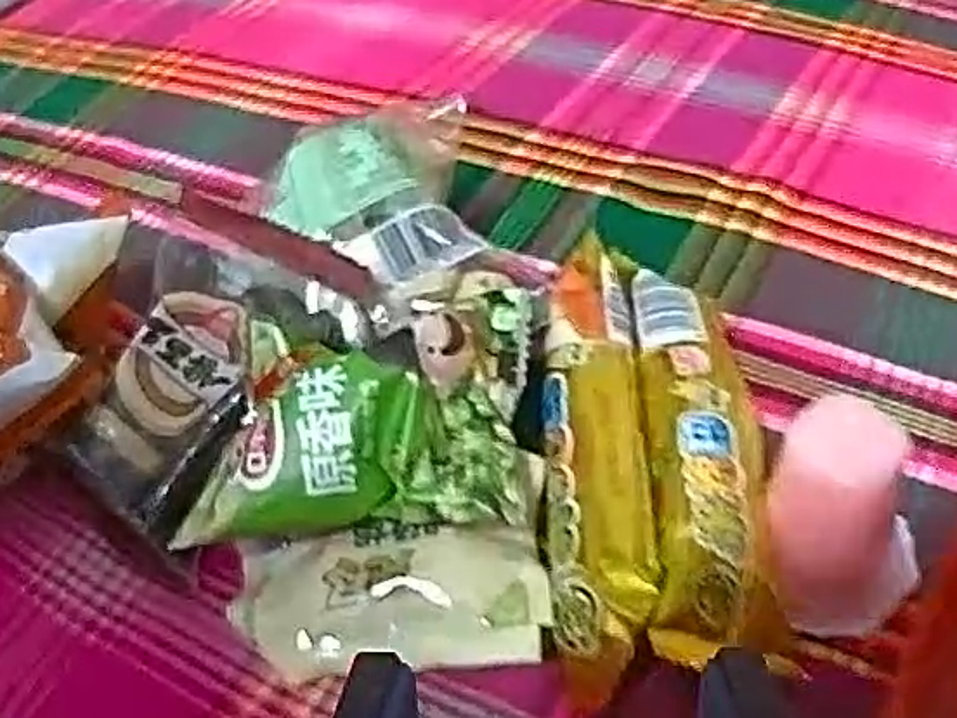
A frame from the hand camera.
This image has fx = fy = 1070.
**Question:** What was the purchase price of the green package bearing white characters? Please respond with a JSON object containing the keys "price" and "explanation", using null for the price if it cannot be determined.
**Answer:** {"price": null, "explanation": "The purchase price cannot be determined from the photo."}

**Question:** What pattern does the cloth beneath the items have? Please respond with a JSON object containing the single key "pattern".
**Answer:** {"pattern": "plaid"}

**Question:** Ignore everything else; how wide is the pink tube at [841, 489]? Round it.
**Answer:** Around 3 centimeters

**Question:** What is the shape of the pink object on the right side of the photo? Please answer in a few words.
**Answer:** Roughly cylindrical with a rounded top

